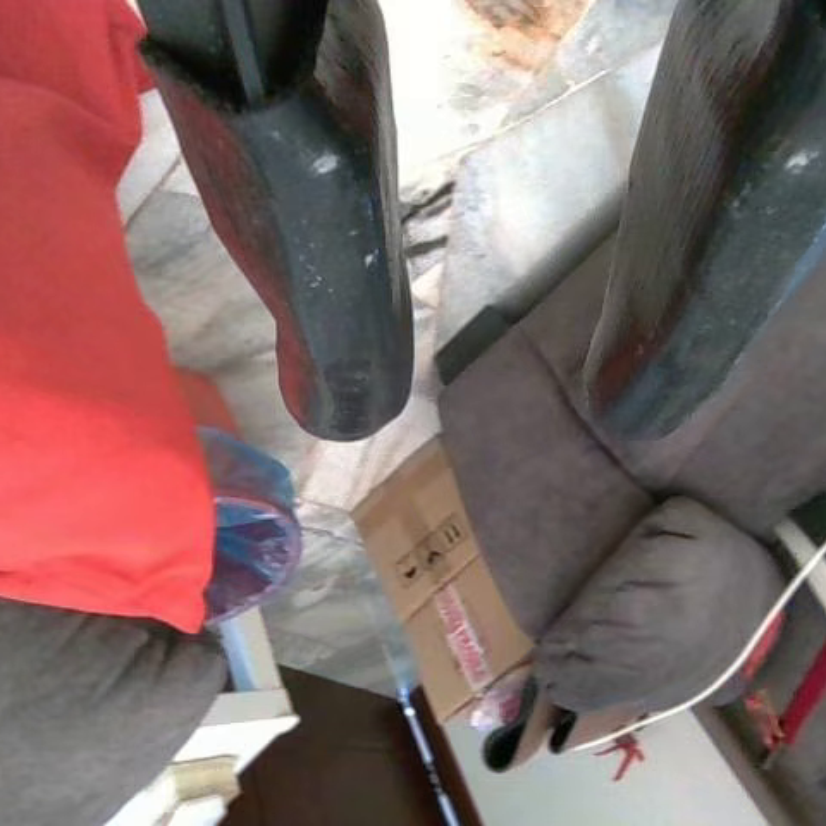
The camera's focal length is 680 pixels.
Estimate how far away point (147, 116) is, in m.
0.671
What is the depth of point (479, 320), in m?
1.036
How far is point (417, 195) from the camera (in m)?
0.858
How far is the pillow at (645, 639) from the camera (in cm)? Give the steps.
True size ≈ 27.6 cm
Opposite edges: (587, 711), (734, 529)
Size in pixels = sqrt((734 - 587)^2 + (711 - 529)^2) = 234 px
Distance = focal length * true size / size in pixels = 680 * 27.6 / 234 = 80.2 cm
